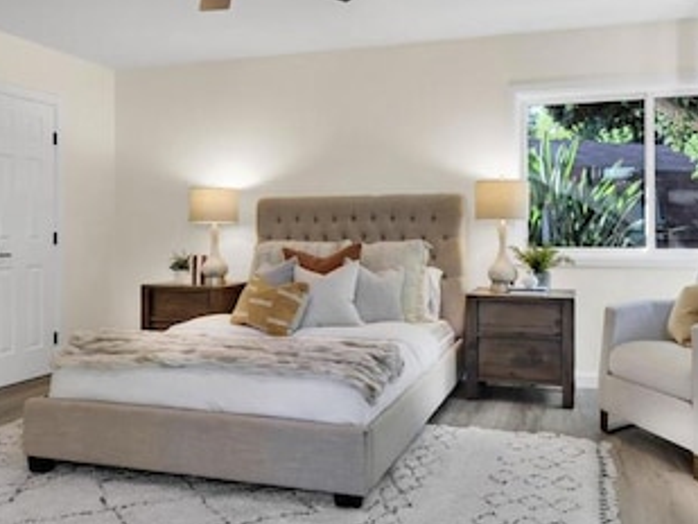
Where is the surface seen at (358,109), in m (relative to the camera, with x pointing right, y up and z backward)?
(0.08, 1.15, -5.05)

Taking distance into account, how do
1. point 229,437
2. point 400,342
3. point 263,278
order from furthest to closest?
1. point 263,278
2. point 400,342
3. point 229,437

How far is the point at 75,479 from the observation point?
3.06m

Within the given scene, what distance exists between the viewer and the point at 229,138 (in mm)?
5449

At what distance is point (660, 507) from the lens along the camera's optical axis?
2641 millimetres

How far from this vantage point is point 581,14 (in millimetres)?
4204

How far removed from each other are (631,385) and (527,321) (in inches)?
33.9

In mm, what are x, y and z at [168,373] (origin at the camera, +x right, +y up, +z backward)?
(-762, -475, -2939)

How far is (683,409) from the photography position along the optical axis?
2981mm

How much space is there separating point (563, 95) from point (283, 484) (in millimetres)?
3306

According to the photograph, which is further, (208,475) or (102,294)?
(102,294)

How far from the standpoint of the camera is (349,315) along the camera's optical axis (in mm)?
3881

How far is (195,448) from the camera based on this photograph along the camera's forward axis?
2833 mm

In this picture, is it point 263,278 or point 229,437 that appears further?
point 263,278

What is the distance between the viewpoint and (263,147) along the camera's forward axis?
17.5ft

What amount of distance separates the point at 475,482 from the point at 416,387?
589 millimetres

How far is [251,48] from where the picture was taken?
5089 millimetres

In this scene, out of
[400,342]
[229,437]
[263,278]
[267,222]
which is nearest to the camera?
[229,437]

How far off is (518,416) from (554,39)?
2563mm

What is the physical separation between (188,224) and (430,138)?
7.01 ft

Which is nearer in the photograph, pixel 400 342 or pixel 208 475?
pixel 208 475

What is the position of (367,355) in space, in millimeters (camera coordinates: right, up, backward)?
(85, -406, -2945)

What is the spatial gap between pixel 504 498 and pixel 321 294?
64.0 inches
